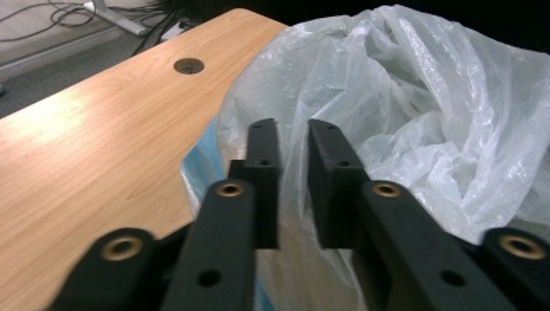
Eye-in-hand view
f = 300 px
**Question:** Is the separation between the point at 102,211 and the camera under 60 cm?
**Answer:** yes

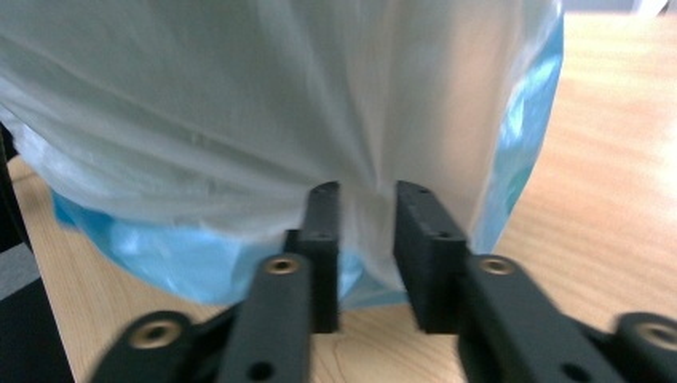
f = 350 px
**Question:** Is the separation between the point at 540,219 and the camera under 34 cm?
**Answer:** yes

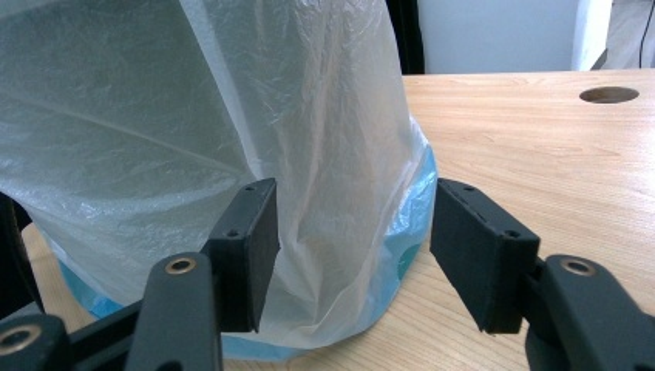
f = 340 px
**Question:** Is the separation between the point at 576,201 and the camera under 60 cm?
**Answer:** yes

